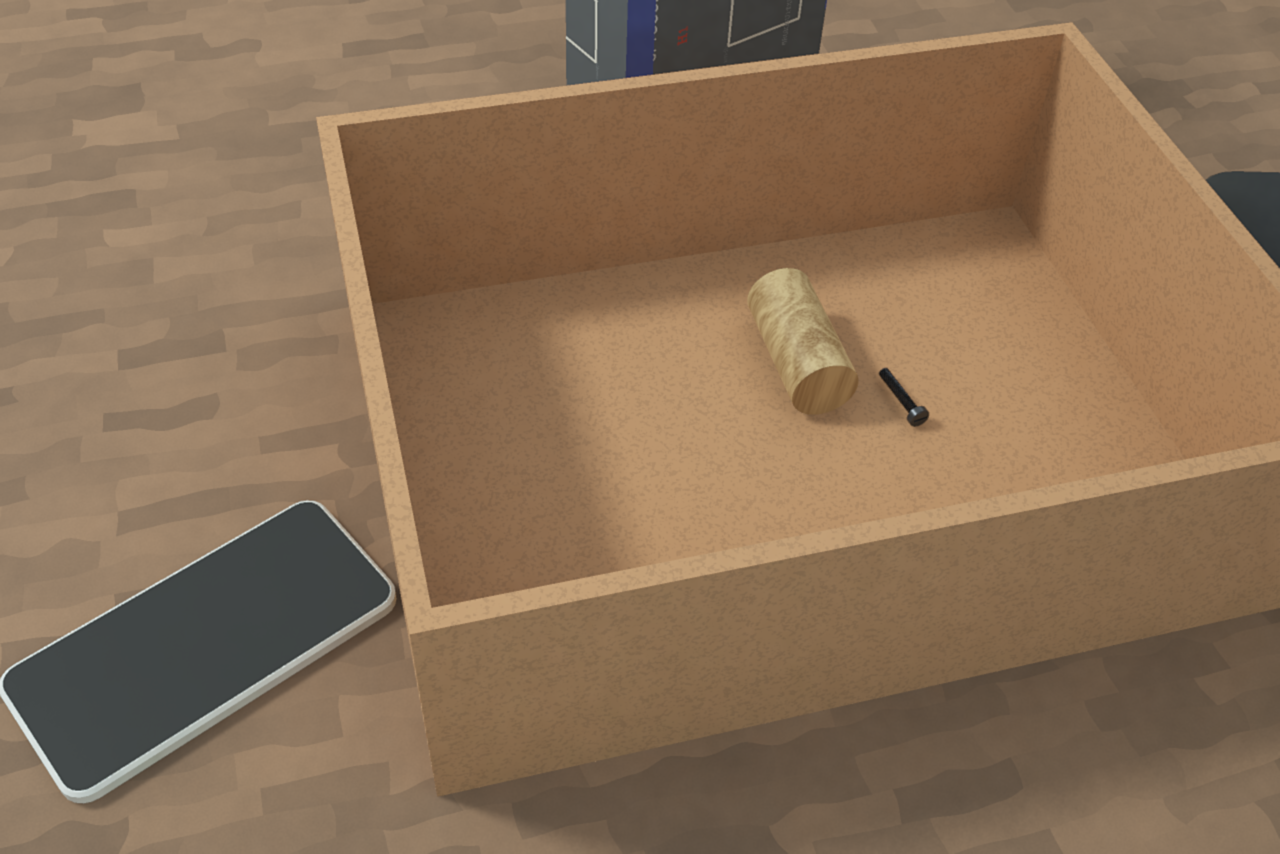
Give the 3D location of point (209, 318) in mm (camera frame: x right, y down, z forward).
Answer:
(-230, -58, 733)

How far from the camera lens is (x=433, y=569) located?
0.63 meters

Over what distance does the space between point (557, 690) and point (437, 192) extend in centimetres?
29.1

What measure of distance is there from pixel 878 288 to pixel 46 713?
0.47m

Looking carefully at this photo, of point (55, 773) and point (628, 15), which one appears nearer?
point (55, 773)

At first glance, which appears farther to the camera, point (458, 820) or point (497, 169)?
point (497, 169)

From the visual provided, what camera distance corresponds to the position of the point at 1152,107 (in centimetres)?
89.0

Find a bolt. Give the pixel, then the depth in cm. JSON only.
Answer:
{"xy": [904, 398], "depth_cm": 69.6}

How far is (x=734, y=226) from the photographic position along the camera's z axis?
76.7 centimetres

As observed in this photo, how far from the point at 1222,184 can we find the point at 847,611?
0.45 meters

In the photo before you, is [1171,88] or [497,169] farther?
[1171,88]

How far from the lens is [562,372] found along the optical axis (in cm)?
71.1

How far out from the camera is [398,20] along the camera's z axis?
928 millimetres

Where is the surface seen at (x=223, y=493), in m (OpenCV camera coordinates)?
(-0.199, 0.032, 0.654)

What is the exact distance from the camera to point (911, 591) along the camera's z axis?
532 mm

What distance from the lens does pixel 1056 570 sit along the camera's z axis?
1.803ft

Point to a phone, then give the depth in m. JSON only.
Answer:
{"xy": [193, 649], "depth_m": 0.587}

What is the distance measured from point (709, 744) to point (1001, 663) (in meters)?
0.13

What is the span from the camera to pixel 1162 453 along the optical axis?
2.254 feet
